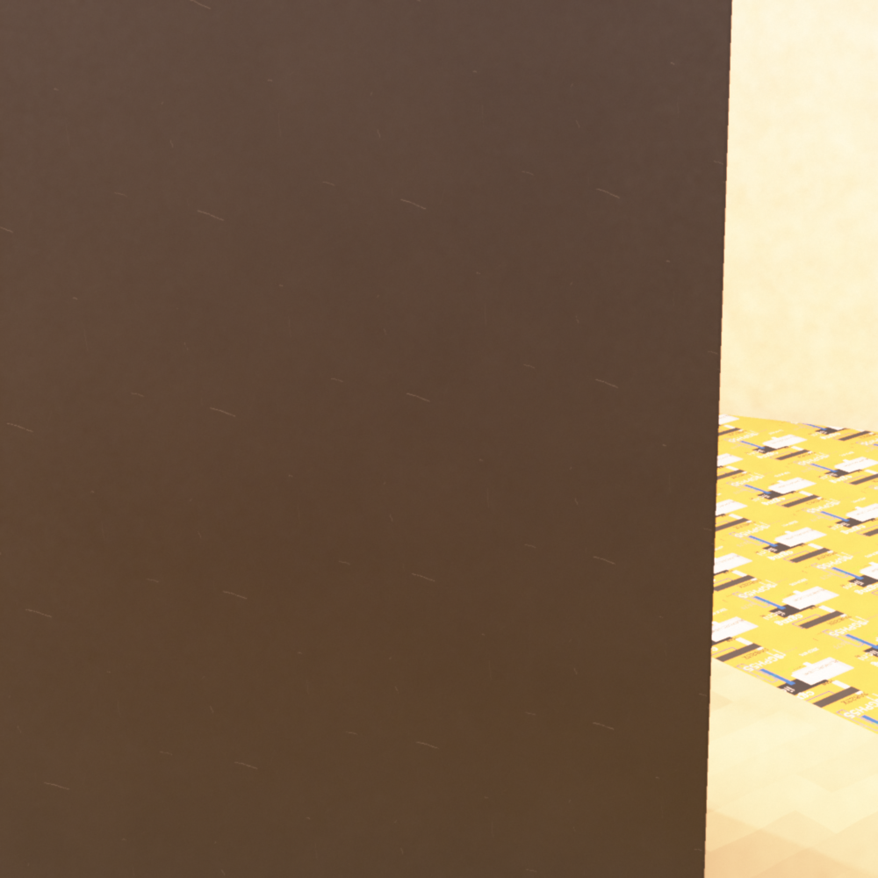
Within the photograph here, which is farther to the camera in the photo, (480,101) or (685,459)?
(685,459)

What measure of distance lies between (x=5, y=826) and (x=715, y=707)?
49.2cm

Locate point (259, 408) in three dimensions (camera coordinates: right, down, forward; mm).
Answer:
(-71, -12, 667)

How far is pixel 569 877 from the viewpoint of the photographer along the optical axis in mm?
761

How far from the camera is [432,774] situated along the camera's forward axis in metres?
0.732

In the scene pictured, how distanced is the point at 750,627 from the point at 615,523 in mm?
2044

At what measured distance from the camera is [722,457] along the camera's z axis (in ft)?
11.413

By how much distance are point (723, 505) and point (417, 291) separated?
8.587 feet

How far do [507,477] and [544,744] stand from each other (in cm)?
12.6

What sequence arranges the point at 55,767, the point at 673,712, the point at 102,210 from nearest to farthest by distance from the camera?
the point at 102,210 → the point at 55,767 → the point at 673,712

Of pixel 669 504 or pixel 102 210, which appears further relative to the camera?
pixel 669 504

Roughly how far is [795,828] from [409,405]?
38.2cm

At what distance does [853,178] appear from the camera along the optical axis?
11.430ft

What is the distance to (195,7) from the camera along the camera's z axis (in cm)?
61.7

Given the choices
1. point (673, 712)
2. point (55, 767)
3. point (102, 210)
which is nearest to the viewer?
point (102, 210)

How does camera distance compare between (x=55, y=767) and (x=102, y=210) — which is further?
(x=55, y=767)

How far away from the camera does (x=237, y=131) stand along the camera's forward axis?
633mm

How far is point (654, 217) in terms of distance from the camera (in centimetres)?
67.4

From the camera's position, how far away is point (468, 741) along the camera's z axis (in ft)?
2.396

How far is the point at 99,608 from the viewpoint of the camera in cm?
68.0

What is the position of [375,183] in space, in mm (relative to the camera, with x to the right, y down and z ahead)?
(-24, -98, 649)

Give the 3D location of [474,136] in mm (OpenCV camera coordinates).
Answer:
(14, -116, 650)

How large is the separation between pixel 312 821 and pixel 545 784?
4.07 inches
